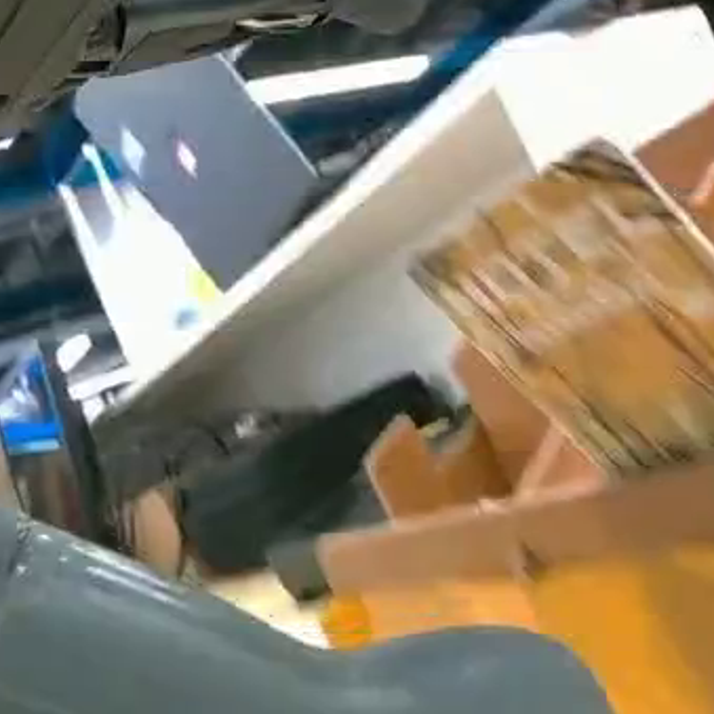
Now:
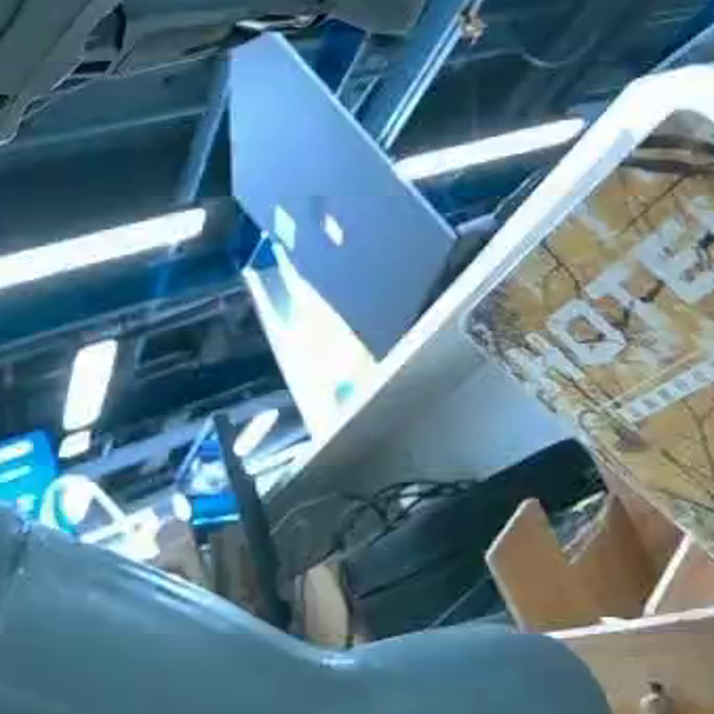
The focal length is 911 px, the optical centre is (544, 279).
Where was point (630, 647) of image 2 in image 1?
[508, 514]
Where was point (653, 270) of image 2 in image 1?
[564, 240]
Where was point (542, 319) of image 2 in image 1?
[473, 268]
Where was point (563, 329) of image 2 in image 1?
[488, 276]
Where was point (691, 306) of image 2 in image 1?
[587, 266]
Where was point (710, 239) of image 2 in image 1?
[606, 222]
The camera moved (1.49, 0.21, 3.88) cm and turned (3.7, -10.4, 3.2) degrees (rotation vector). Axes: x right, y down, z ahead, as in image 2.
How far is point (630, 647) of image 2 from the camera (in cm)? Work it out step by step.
Same point in image 1: (508, 514)
Lens distortion: small
Corrected for the turn = (508, 514) rotated by (-3.7, 10.4, -3.2) degrees = (690, 578)
Parallax in y = 578 - 647 = -69 px
Pixels from centre = 578 - 279 = 299 px
Depth = (focal length * move down - pixels from centre * move ahead) / parallax = (911 * 0.21 - 299 * 3.88) / (-69) = (191.31 - 1160.12) / (-69) = -968.81 / (-69) = 14.0 cm
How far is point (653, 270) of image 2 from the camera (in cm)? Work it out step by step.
Same point in image 1: (564, 240)
Lens distortion: small
Corrected for the turn = (564, 240) rotated by (-3.7, 10.4, -3.2) degrees = (731, 293)
Parallax in x = 731 - 653 = 78 px
Pixels from centre = 731 - 544 = 187 px
Depth = (focal length * move right - pixels from centre * move ahead) / parallax = (911 * 1.49 - 187 * 3.88) / 78 = (1357.39 - 725.56) / 78 = 631.83 / 78 = 8.1 cm
